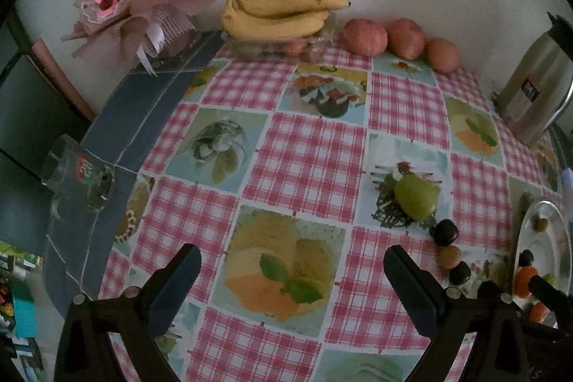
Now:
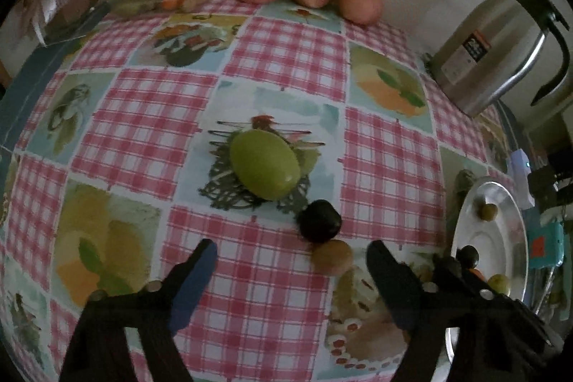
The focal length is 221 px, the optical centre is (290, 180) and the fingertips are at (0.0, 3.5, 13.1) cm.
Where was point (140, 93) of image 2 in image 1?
[304, 138]
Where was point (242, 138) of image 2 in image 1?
[403, 180]
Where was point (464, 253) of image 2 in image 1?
[523, 255]
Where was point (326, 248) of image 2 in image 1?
[446, 251]
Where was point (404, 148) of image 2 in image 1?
[486, 181]
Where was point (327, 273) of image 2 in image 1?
[447, 267]
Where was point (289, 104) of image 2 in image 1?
[417, 153]
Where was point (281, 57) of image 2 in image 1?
[405, 113]
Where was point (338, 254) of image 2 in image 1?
[453, 255]
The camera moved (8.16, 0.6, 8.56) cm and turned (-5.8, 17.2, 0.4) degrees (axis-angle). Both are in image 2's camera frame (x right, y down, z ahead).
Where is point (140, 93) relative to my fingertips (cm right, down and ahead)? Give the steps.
Same point in image 1: (304, 138)
Lens distortion: too large to triangulate
Depth ≈ 16.1 cm
Right of the camera ≈ -14.1 cm
Down from the camera ≈ -8.2 cm
Offset = (right, down, depth) - fingertips = (-14.1, -8.2, 16.1) - (0.0, 3.5, 13.1) = (-14.1, -11.7, 3.0) cm
Between the fingers? no
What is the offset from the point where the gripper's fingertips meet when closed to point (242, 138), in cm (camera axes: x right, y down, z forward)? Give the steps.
Same point in image 1: (403, 180)
Lens distortion: too large to triangulate
Depth ≈ 13.4 cm
Right of the camera = (x - centre x) × depth / focal length = (242 - 290) × 13.4 / 221 = -2.9 cm
Down from the camera = (y - centre y) × depth / focal length = (138 - 180) × 13.4 / 221 = -2.5 cm
Offset = (right, down, depth) - fingertips = (-2.9, -2.5, 13.4) - (0.0, 3.5, 13.1) = (-2.9, -6.0, 0.3) cm
Between the fingers? no
